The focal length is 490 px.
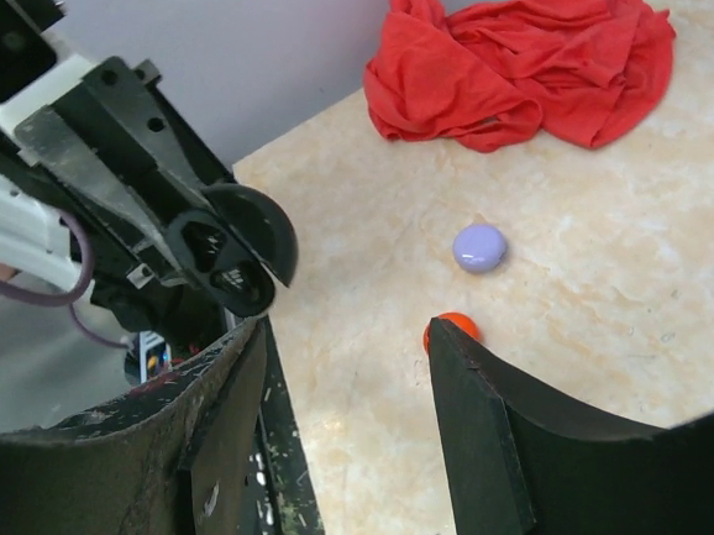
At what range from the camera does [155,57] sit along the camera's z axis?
61.9cm

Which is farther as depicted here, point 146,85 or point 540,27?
point 540,27

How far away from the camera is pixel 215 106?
27.16 inches

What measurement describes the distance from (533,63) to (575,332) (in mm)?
315

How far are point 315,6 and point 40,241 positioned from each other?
452 mm

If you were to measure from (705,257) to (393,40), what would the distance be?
1.341 feet

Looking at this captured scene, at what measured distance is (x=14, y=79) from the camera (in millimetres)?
231

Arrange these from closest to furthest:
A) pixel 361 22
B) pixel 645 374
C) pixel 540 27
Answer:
pixel 645 374 → pixel 540 27 → pixel 361 22

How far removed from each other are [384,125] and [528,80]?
173 millimetres

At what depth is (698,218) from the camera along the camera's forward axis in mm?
405

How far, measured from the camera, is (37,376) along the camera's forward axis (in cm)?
62.5

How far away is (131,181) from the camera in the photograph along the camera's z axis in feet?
0.73

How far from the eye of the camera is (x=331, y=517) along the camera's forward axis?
394 millimetres

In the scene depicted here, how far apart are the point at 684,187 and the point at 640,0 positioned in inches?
11.09

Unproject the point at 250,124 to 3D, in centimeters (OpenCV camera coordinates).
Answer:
(-16.0, -21.5, 72.5)

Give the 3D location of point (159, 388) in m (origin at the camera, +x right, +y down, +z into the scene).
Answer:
(-0.037, 0.023, 0.092)

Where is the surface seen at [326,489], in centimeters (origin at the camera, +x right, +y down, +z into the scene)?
(-2.5, 18.7, 40.7)

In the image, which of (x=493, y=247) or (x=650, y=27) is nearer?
(x=493, y=247)

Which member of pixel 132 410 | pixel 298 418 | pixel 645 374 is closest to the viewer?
pixel 132 410

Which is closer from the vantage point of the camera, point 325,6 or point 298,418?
point 298,418

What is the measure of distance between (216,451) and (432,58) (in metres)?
0.55

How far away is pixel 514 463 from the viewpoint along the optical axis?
7.3 centimetres

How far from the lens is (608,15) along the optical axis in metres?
0.55
